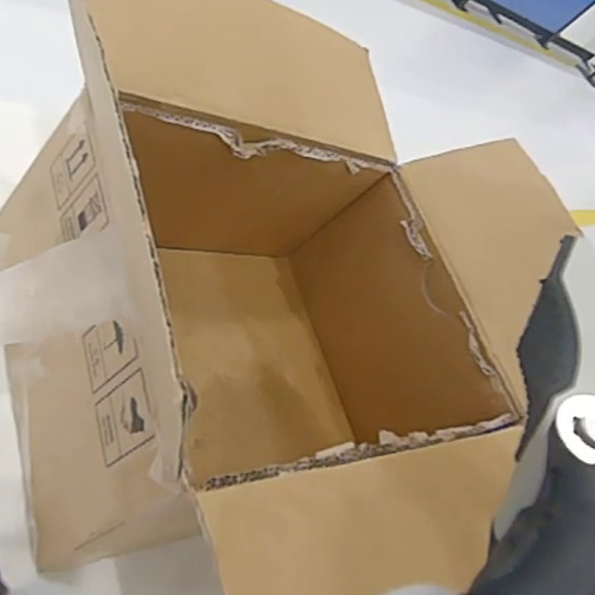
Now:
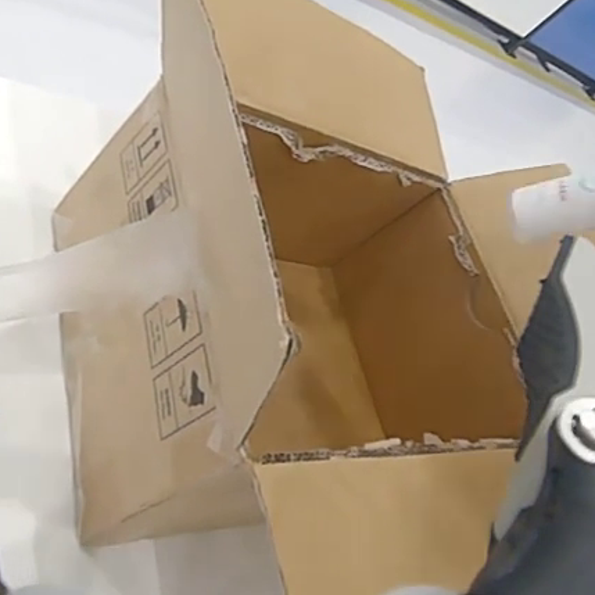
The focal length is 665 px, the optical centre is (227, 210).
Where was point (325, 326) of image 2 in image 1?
[283, 319]
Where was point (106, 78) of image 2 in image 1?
[47, 62]
